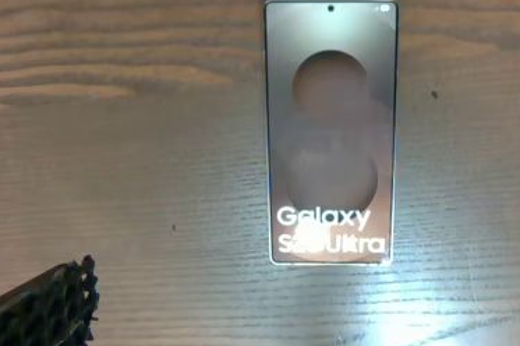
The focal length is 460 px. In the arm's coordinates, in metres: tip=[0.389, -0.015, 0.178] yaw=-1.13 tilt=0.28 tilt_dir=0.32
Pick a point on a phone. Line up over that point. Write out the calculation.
Phone: at (329, 133)
Spot straight below the gripper: (313, 135)
Error right in the image ~ 0.010 m
Error up in the image ~ 0.002 m
Image right, in the arm's axes = (cos(yaw), sin(yaw)) = (cos(-1.13), sin(-1.13)) = (0.427, -0.904)
Image up, in the arm's axes = (-sin(yaw), cos(yaw)) = (0.904, 0.427)
Move = error right * image right + error up * image up = 0.010 * (0.427, -0.904) + 0.002 * (0.904, 0.427) = (0.006, -0.008) m
New position = tip + move = (0.389, -0.015) + (0.006, -0.008) = (0.395, -0.023) m
Length of the move = sqrt(0.006**2 + (-0.008)**2) = 0.010 m
Lined up before moving (within 0.02 m)? 0.010 < 0.02, so yes
